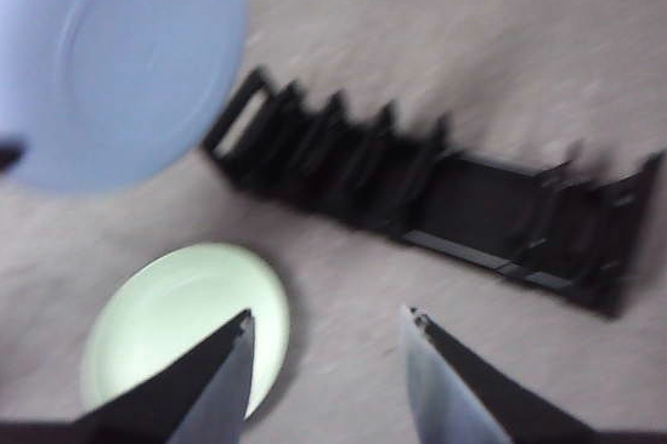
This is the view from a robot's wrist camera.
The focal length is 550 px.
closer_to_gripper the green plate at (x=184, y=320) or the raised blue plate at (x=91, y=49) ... The raised blue plate
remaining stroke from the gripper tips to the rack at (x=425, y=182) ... 39.5 cm
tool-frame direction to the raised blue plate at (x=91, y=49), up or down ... Up
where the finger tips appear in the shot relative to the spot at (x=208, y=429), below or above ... Above
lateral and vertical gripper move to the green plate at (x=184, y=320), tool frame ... 15.1 cm to the left; 22.1 cm down
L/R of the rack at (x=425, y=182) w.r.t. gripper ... Right
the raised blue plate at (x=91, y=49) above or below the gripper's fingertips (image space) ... Above
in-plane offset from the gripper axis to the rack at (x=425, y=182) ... 8.7 cm to the right; 9.0 cm down
